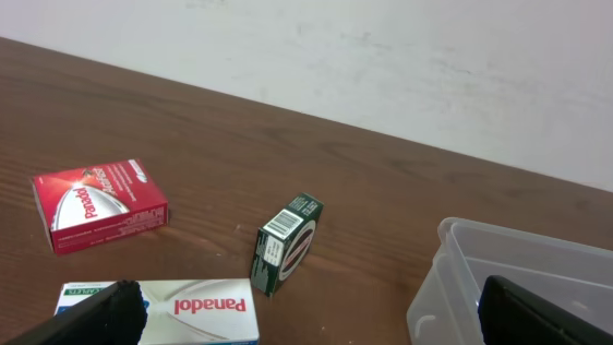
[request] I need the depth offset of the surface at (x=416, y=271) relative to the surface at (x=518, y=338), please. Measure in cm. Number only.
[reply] 27.8
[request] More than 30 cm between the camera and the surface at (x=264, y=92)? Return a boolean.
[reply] true
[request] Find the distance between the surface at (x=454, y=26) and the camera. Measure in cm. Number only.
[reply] 52.7
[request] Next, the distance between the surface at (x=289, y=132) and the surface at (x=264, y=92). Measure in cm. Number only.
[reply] 10.3
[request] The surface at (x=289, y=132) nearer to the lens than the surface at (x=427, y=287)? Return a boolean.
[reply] false
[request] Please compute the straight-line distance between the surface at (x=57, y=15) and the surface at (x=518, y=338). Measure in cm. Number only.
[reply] 69.9
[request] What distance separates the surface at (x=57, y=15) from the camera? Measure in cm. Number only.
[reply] 54.4
